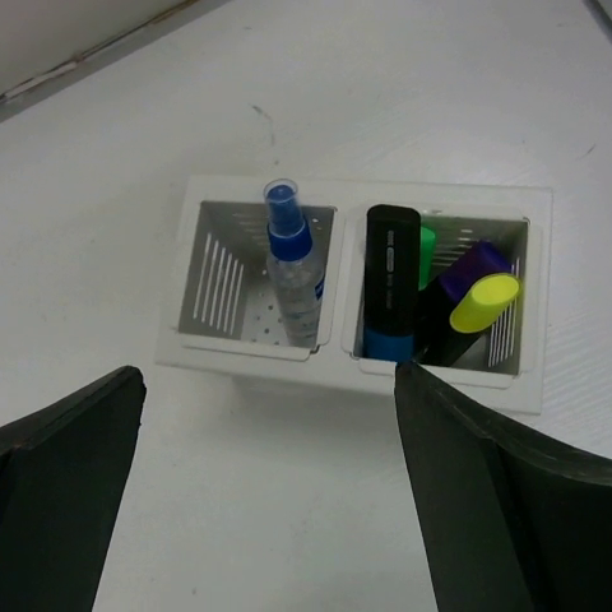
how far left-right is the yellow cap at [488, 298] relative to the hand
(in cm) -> About 9.9 cm right, I think.
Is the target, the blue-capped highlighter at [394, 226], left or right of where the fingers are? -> Right.
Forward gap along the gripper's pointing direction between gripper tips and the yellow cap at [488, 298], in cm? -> Estimated 7.1 cm.
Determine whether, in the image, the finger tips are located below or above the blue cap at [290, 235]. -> In the image, the finger tips are below the blue cap at [290, 235].
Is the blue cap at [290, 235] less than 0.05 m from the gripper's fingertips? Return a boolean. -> False
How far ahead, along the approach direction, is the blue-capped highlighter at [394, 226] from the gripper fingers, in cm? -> Something like 8.8 cm.
